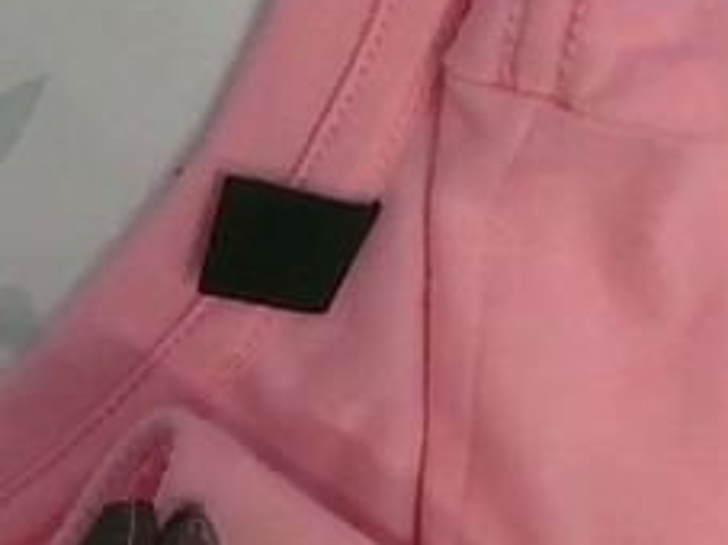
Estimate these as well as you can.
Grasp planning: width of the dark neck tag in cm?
1.8 centimeters
